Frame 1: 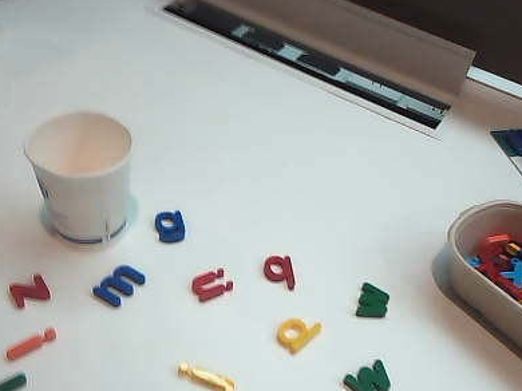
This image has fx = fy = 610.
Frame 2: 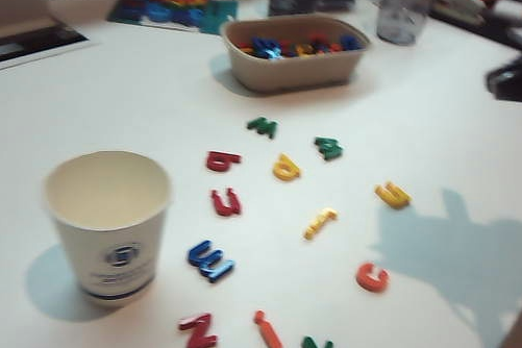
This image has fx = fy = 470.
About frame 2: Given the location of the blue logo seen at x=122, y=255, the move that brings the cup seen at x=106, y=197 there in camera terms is 2.4 centimeters right, 3.3 centimeters down and 4.6 centimeters back.
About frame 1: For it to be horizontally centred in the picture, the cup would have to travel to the right.
